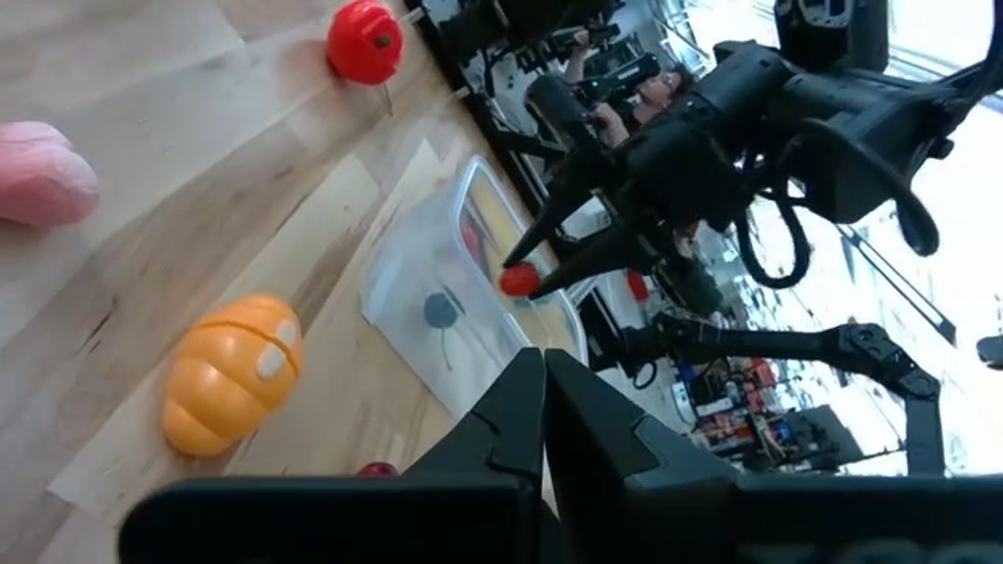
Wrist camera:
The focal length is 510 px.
To grasp the orange toy pumpkin, the gripper must open about 4 centimeters.
The orange toy pumpkin appears at a camera distance of 18 centimeters.
